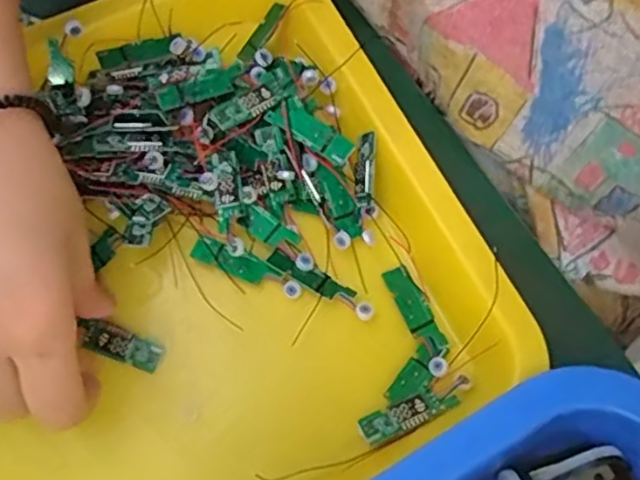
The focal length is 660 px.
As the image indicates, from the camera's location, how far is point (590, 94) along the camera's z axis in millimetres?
258

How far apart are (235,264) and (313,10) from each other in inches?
4.93

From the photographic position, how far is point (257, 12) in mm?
335

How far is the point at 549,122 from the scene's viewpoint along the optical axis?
281mm

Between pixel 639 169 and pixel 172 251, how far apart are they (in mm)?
198

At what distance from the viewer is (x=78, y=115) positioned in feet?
1.020

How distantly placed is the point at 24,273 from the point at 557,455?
210 mm

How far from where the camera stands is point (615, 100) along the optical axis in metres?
0.251

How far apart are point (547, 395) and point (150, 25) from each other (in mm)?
246

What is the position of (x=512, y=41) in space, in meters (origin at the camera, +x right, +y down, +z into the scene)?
(0.077, -0.079, 0.265)

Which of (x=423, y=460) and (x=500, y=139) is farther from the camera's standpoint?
(x=500, y=139)

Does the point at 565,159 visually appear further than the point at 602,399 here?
Yes

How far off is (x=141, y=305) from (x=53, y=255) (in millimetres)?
84

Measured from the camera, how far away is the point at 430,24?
0.926 feet

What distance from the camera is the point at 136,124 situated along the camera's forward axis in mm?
302

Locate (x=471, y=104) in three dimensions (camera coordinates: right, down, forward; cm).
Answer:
(6.9, -6.1, 30.0)

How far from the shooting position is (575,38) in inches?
9.70

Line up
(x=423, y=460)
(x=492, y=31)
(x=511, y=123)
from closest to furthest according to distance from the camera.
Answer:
1. (x=423, y=460)
2. (x=492, y=31)
3. (x=511, y=123)

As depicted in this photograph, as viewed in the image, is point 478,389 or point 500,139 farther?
point 500,139

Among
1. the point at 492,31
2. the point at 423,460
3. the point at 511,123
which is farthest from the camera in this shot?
the point at 511,123

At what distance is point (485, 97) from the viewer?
292 millimetres

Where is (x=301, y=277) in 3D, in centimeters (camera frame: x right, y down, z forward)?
(-0.8, 1.7, 29.7)

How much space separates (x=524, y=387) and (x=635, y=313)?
0.474 ft
